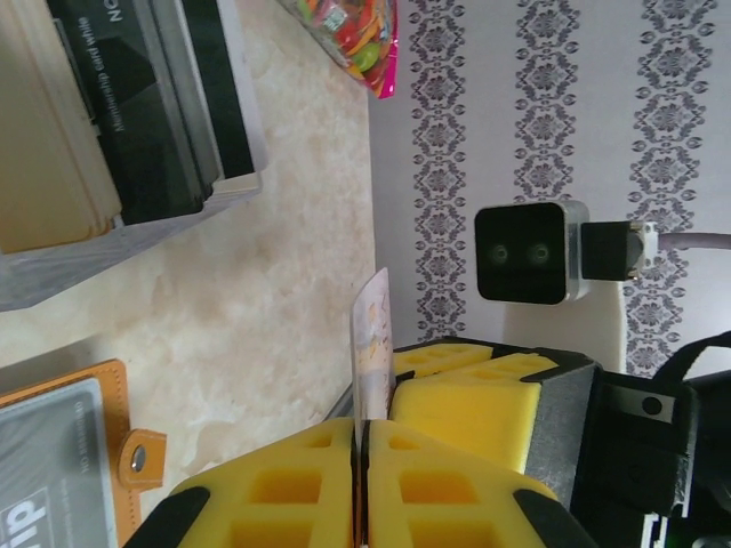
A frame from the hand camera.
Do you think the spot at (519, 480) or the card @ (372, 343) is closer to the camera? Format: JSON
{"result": "spot at (519, 480)"}
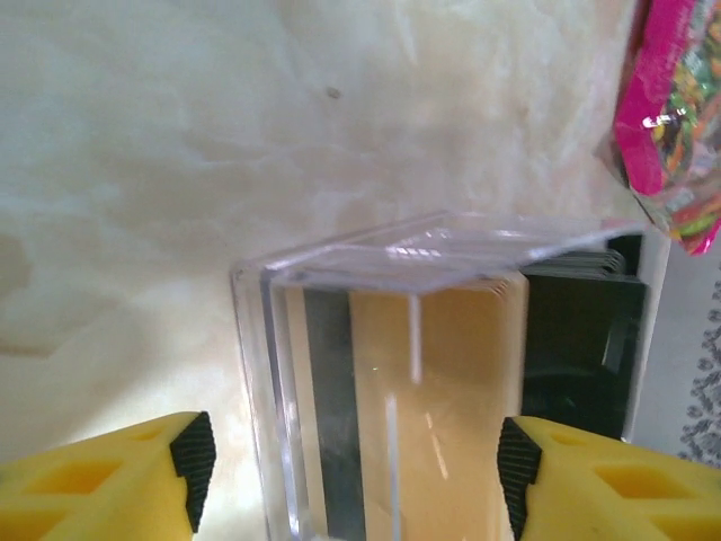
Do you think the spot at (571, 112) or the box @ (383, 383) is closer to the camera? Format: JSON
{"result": "box @ (383, 383)"}
